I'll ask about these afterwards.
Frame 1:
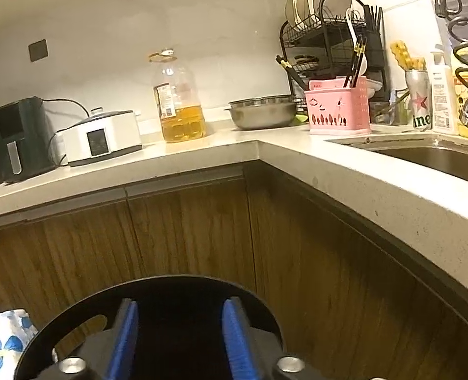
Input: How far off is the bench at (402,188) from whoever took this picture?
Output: 24.0 cm
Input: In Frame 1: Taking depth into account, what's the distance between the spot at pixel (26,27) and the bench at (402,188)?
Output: 149.6 cm
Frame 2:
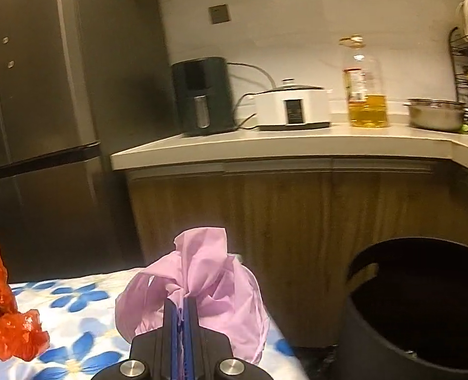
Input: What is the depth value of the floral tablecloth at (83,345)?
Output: 28.2 cm
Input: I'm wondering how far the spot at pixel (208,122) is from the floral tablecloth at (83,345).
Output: 91.5 cm
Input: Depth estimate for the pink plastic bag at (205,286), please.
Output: 12.4 cm
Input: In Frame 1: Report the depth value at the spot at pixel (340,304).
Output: 44.1 cm
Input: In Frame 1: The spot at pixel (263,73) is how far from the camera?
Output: 126.5 cm
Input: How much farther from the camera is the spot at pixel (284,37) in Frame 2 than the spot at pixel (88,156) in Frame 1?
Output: 32.2 cm
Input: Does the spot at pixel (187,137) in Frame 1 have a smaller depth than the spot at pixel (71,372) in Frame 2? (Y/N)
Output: N
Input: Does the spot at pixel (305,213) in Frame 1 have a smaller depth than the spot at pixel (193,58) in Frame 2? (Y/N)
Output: Y
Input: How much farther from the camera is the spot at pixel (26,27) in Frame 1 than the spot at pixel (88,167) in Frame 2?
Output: 20.0 cm
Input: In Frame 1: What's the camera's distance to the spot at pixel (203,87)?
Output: 122.6 cm
